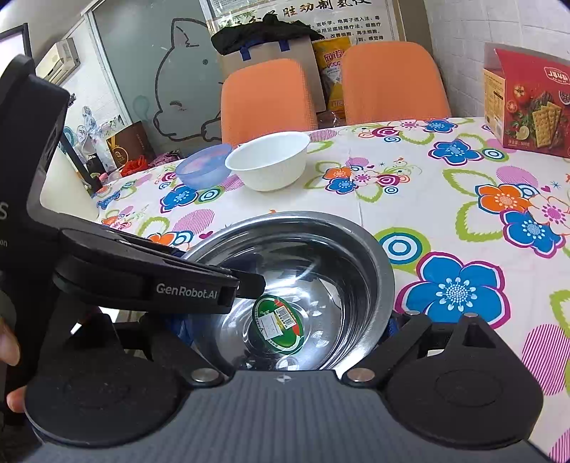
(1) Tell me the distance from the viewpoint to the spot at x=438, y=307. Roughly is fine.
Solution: Approximately 6 inches.
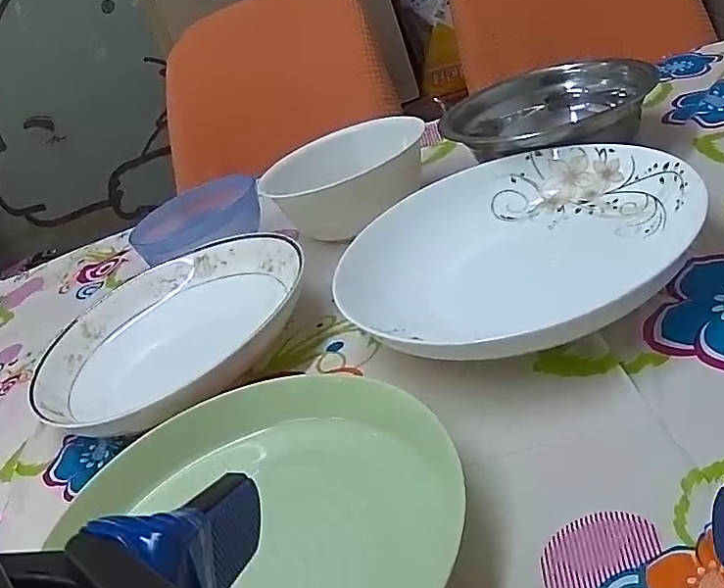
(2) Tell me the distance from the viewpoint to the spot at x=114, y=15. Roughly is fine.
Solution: Approximately 60 inches.
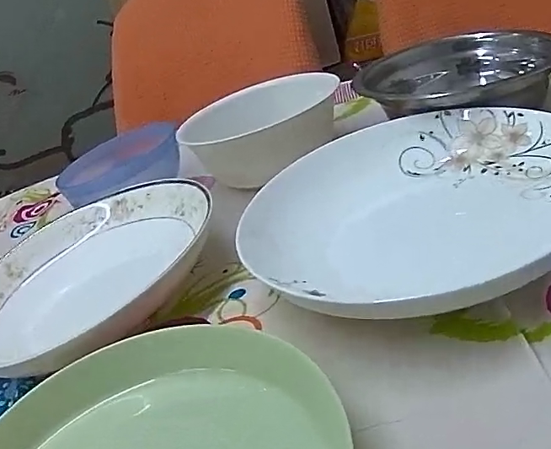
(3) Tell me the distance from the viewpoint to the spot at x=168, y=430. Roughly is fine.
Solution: Approximately 9 inches.
